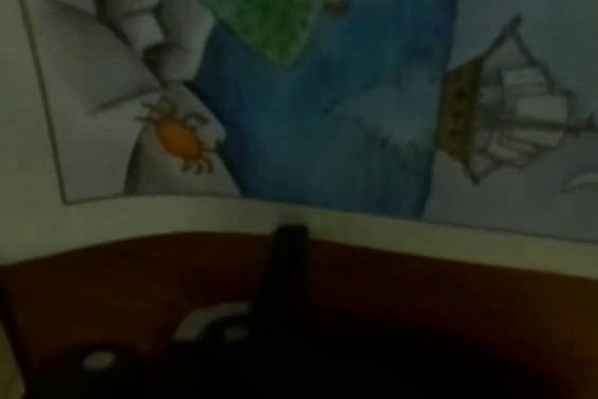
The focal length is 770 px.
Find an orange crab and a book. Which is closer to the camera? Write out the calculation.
Orange crab: at (177, 127), depth ≈ 15.0 cm
Book: at (571, 21), depth ≈ 12.8 cm
Compare the depths: 12.8 < 15.0
Closer: book
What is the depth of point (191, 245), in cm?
19.1
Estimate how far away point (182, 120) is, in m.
0.149
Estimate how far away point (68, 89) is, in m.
0.146
